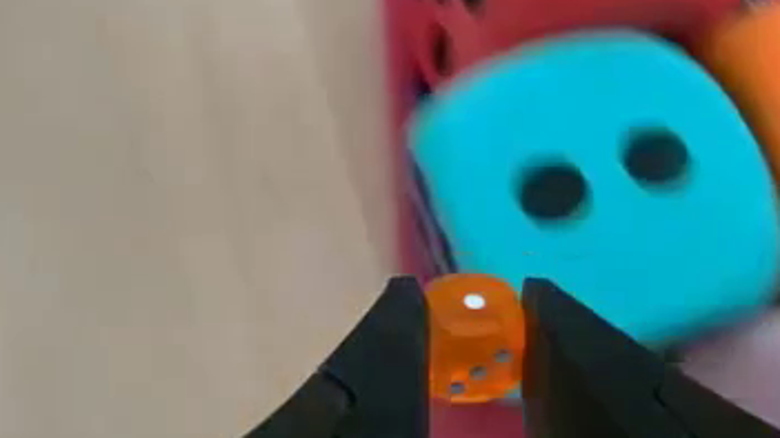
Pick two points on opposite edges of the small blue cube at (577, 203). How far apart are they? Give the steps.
True size ≈ 8.0 cm
Edges: (449, 253), (752, 136)
Size in the image = √((752 - 449)² + (253 - 136)²) = 325 px
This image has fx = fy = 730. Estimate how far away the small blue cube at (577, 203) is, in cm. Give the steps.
Distance from the camera = focal length · true size / size in the image = 730 · 8.0 / 325 = 18.0 cm
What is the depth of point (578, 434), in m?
0.077
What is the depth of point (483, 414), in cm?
22.8
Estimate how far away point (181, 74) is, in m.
0.280
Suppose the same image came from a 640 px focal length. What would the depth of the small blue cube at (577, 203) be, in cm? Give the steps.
Distance from the camera = focal length · true size / size in the image = 640 · 8.0 / 325 = 15.8 cm
